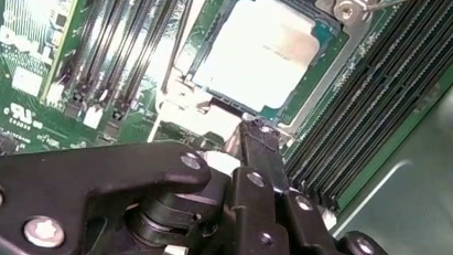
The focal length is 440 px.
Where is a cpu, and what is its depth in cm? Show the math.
Pixel: (262, 52)
Endpoints: (233, 99), (289, 7)
Size in pixels = sqrt((289 - 233)**2 + (99 - 7)**2) = 108 px
True size ~ 4.8 cm
Distance from the camera = focal length * true size / size in pixels = 440 * 4.8 / 108 = 19.6 cm
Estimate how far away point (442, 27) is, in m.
0.194
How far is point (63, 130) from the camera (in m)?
0.231
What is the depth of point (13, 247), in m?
0.065
